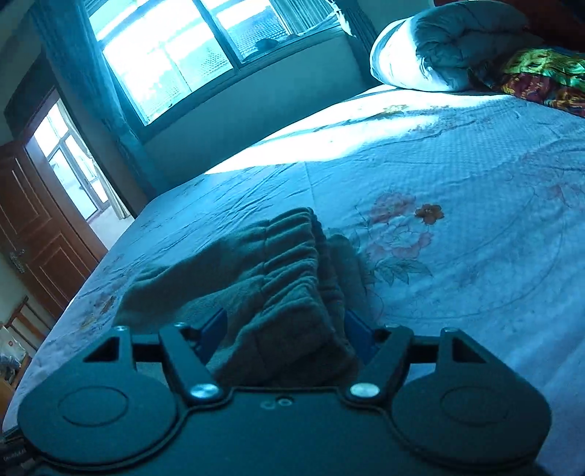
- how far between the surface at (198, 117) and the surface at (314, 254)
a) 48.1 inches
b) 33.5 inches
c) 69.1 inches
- c
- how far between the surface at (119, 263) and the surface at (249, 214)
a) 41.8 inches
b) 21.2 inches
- b
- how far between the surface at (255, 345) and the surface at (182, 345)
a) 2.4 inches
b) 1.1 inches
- a
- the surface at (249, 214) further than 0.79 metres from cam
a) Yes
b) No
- b
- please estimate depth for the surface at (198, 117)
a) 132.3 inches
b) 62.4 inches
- b
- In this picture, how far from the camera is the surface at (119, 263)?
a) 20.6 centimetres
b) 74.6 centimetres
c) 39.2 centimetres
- b
